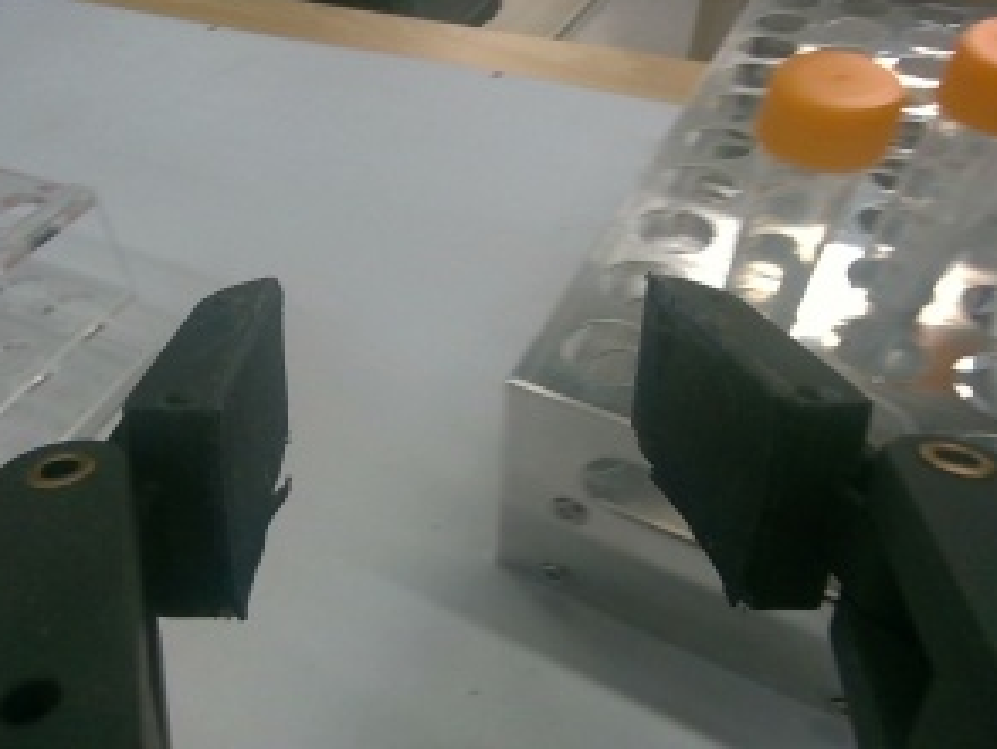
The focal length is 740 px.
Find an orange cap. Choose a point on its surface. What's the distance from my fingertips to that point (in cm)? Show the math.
Where the fingertips would meet: at (467, 385), depth ~ 11.2 cm
Orange cap: at (825, 120), depth ~ 11.3 cm
Forward = object depth - fingertip depth = 11.3 - 11.2 = 0.1 cm
Right of the fingertips ~ 5.5 cm
Down from the fingertips ~ -4.1 cm
Straight-line distance = sqrt(forward**2 + right**2 + down**2) = sqrt(0.1**2 + 5.5**2 + (-4.1)**2) = 6.9 cm
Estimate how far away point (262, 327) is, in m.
0.090
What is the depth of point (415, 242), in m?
0.305
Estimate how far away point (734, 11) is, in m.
1.393
